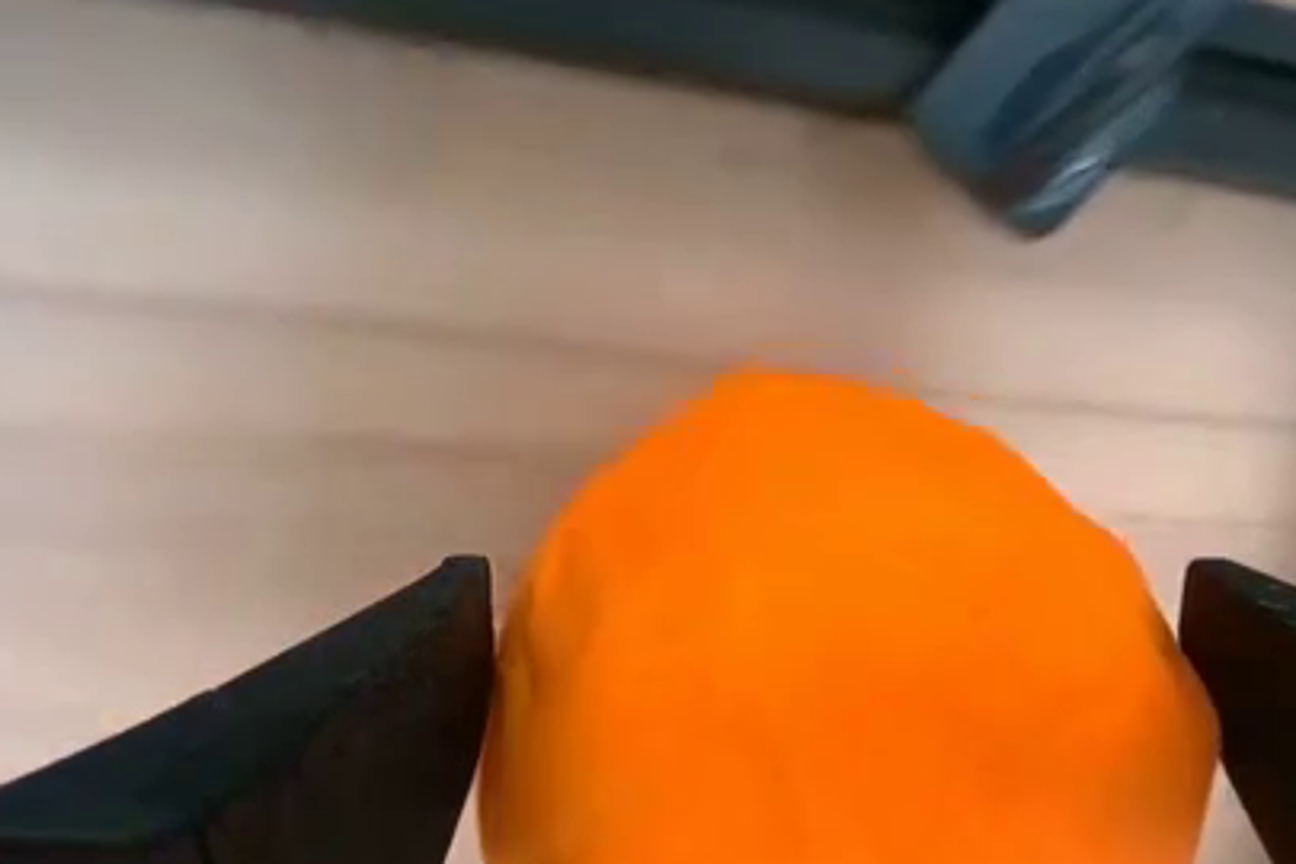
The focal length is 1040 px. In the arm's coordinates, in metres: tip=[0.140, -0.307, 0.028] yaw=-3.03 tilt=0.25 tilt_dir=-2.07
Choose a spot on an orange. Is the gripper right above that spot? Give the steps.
Orange: at (843, 686)
Spot straight below the gripper: (857, 594)
Error right in the image ≈ -0.006 m
Error up in the image ≈ 0.000 m
Image right, in the arm's axes = (cos(yaw), sin(yaw)) = (cos(-3.03), sin(-3.03)) = (-0.994, -0.111)
Image up, in the arm's axes = (-sin(yaw), cos(yaw)) = (0.111, -0.994)
Move = error right × image right + error up × image up = -0.006 × (-0.994, -0.111) + 0.000 × (0.111, -0.994) = (0.006, 0.001) m
New position = tip + move = (0.140, -0.307) + (0.006, 0.001) = (0.146, -0.306) m
Length of the move = √(0.006² + 0.001²) = 0.006 m
Lined up (within 0.02 m)? 0.006 < 0.02, so yes
